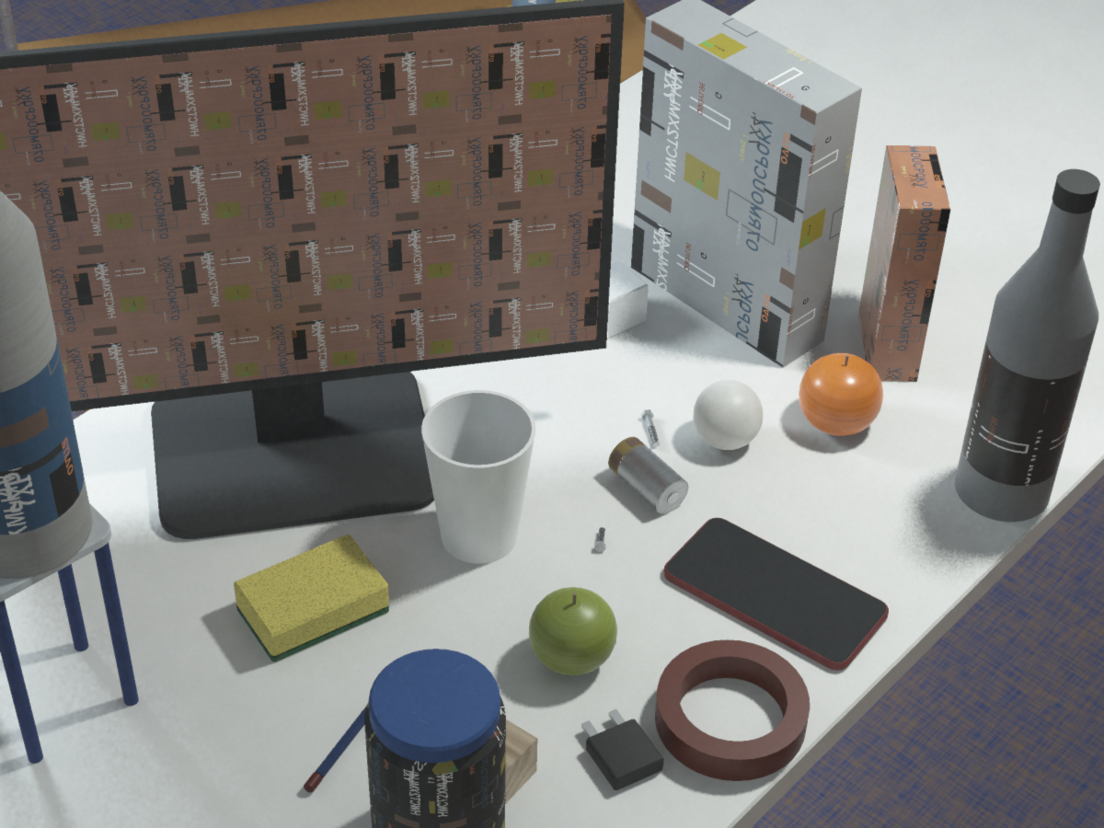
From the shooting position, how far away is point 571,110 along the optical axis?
140.5cm

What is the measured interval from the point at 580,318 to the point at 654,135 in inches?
8.12

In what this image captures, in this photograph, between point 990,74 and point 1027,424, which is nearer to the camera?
point 1027,424

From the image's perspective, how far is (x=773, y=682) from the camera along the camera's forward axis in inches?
54.86

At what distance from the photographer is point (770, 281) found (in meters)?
1.63

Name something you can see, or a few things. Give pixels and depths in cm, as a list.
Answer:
- sponge (311,597): 142.4 cm
- ball (728,414): 155.3 cm

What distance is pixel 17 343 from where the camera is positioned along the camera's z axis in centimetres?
112.4

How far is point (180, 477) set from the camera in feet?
5.06

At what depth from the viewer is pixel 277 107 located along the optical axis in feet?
4.44

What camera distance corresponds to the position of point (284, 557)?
4.903 ft

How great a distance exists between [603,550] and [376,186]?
33.0 centimetres

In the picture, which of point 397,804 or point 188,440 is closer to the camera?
point 397,804

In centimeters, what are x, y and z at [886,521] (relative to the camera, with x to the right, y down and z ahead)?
(26.3, 8.4, 153.6)

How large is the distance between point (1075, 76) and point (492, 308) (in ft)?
2.68

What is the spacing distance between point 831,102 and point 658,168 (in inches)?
8.25

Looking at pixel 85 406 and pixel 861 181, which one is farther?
pixel 861 181

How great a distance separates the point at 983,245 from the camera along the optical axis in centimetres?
180.2

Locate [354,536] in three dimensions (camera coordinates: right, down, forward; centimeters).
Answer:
(-15.3, 9.5, 151.2)
